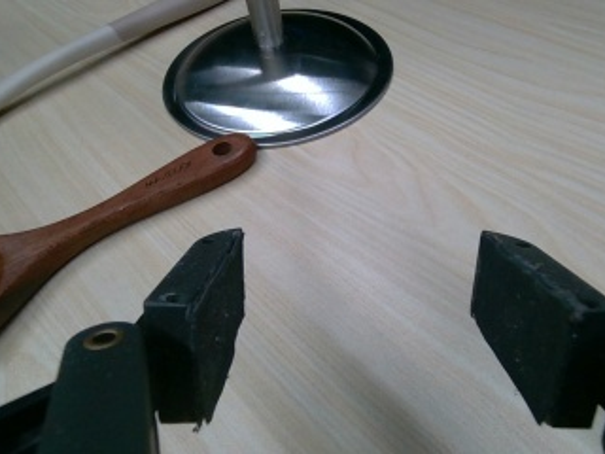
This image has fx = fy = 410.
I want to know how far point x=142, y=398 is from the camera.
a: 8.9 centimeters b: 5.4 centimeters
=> b: 5.4 centimeters
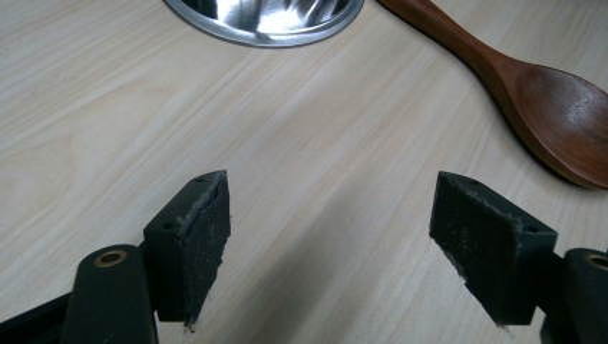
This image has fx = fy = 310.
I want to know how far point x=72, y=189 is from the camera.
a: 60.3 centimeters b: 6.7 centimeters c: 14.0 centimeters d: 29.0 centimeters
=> c: 14.0 centimeters
